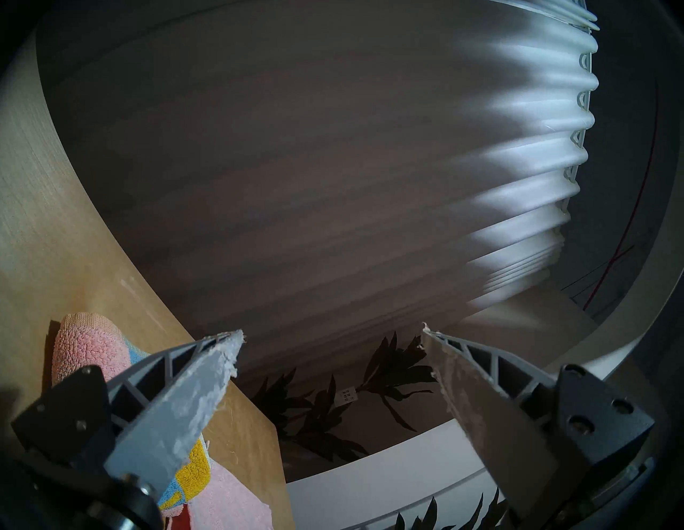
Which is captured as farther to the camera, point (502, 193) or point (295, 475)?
point (502, 193)

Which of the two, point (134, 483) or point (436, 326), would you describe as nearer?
point (134, 483)

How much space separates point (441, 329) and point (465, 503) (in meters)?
1.059

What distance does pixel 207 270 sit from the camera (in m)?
0.978

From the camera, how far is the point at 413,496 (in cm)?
74.3

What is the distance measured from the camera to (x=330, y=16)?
632mm

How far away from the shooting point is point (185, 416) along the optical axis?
0.065 meters

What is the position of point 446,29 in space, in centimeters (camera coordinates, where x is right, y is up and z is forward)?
(37.4, 79.6, 73.6)

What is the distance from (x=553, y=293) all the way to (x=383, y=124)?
206.6cm

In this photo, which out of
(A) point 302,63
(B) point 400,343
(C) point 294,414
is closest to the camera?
(A) point 302,63

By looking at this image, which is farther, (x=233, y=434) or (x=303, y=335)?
(x=303, y=335)

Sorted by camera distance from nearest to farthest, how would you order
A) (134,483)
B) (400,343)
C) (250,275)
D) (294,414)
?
(134,483), (250,275), (294,414), (400,343)

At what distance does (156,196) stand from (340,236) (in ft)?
2.218

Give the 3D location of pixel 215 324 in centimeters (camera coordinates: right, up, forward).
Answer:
(-54.5, -27.6, 113.0)

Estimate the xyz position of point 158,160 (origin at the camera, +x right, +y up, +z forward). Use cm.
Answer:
(-53.7, 31.1, 71.6)

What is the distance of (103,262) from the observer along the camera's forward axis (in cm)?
28.4

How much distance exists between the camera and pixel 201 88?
0.647 metres

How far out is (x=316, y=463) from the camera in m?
1.180

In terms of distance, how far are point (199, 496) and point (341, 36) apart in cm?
107.2

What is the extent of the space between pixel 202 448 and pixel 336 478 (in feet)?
2.683

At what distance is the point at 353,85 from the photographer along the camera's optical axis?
30.51 inches

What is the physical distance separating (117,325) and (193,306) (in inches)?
33.07

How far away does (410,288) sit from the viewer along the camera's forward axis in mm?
1424
